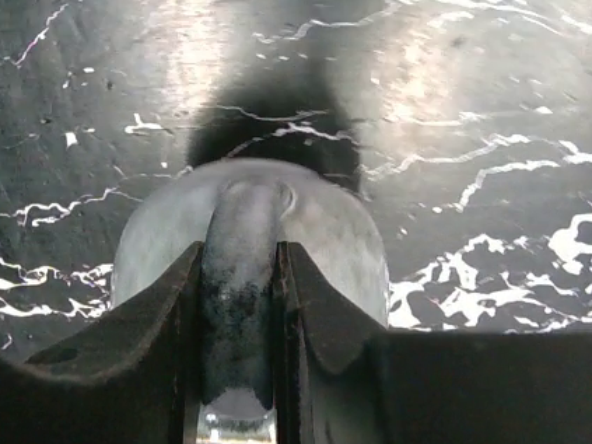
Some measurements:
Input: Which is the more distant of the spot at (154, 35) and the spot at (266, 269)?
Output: the spot at (154, 35)
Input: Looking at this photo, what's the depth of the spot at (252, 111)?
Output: 22.7 cm
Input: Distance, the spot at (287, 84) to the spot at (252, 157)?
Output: 3.5 cm
